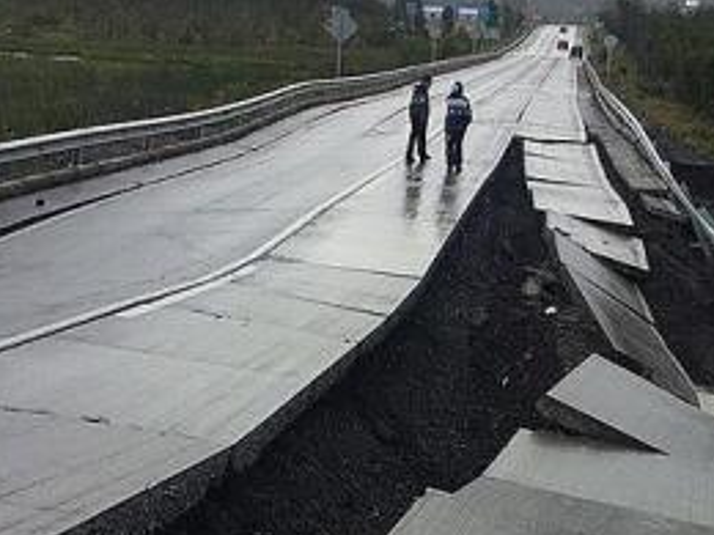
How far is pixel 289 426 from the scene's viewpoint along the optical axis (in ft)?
27.9

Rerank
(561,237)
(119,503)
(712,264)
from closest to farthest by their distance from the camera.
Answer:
(119,503) < (561,237) < (712,264)

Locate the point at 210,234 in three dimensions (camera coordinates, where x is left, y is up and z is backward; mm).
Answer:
(1719, 384, -16683)

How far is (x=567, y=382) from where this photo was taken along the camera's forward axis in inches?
370

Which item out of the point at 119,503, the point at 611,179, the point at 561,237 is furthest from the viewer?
the point at 611,179

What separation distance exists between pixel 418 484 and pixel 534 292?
21.3 ft

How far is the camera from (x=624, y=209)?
22.1 metres

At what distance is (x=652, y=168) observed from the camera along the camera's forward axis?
29285 millimetres

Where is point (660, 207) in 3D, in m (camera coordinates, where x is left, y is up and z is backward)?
(-5.29, 1.06, -24.11)

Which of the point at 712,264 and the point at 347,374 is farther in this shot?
the point at 712,264

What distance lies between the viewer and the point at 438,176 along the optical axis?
24076 millimetres

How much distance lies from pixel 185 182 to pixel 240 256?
815 cm

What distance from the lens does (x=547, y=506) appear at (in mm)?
7026

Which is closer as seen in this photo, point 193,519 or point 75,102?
point 193,519

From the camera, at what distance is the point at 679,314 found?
18.1m

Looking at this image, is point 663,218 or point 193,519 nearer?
point 193,519

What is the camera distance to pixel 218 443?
294 inches

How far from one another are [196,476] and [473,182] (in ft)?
54.7

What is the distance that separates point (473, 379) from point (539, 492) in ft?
15.5

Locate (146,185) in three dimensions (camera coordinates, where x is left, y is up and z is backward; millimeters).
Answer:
(3253, 1276, -22169)

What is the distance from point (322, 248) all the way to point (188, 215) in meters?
3.49

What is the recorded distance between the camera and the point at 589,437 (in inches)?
343

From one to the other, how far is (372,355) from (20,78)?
27102 mm
